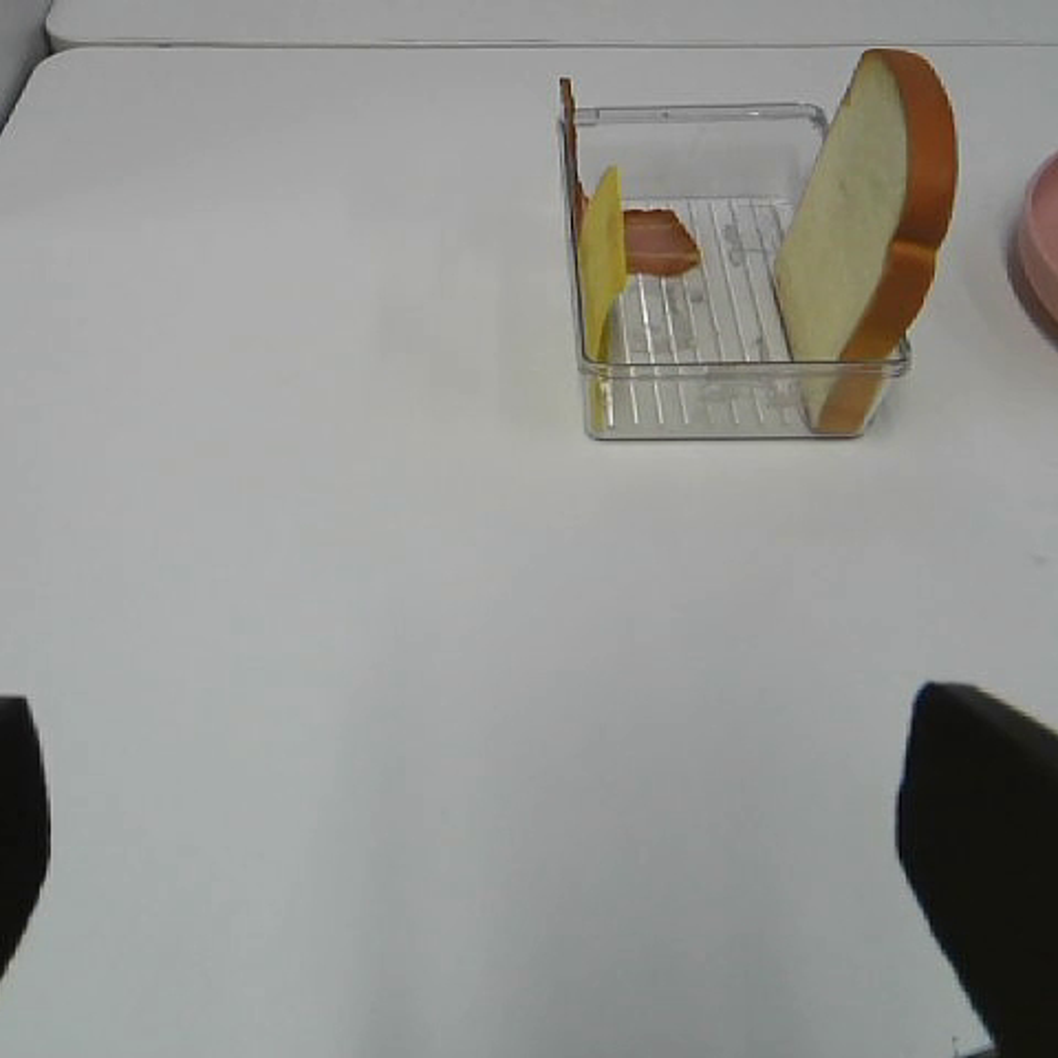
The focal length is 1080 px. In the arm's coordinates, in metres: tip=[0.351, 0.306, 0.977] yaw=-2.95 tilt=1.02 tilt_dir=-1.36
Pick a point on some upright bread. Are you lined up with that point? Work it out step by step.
Upright bread: pixel (862, 221)
Where the gripper would land if it went straight down: below the picture
Gap right in the picture: about 0.153 m
Gap up in the picture: about 0.297 m
Picture right, in the arm's axes = (cos(yaw), sin(yaw)) = (cos(-2.95), sin(-2.95)) = (-0.982, -0.190)
Picture up, in the arm's axes = (-sin(yaw), cos(yaw)) = (0.190, -0.982)
Move = gap right * picture right + gap up * picture up = 0.153 * (-0.982, -0.190) + 0.297 * (0.190, -0.982) = (-0.094, -0.321) m
Target = tip + move = (0.351, 0.306) + (-0.094, -0.321) = (0.257, -0.015) m
Distance to move = sqrt((-0.094)^2 + (-0.321)^2) = 0.334 m
Lined up (within 0.02 m)? 0.334 >= 0.02, so no
